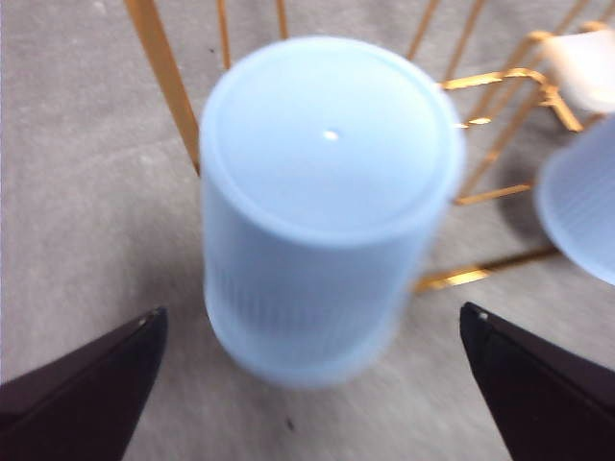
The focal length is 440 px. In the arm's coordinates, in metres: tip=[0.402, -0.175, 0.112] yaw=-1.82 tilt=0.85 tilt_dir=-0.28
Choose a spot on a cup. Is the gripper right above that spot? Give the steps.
Cup: pixel (326, 206)
Where the gripper would land: (314, 319)
Offset right in the image ≈ 0.001 m
Offset up in the image ≈ 0.009 m
Image right, in the arm's axes = (cos(yaw), sin(yaw)) = (cos(-1.82), sin(-1.82)) = (-0.247, -0.969)
Image up, in the arm's axes = (-sin(yaw), cos(yaw)) = (0.969, -0.247)
Move = offset right × image right + offset up × image up = 0.001 × (-0.247, -0.969) + 0.009 × (0.969, -0.247) = (0.008, -0.003) m
New position = tip + move = (0.402, -0.175) + (0.008, -0.003) = (0.410, -0.178) m
Distance to move = √(0.008² + (-0.003)²) = 0.009 m
Lined up (within 0.02 m)? 0.009 < 0.02, so yes
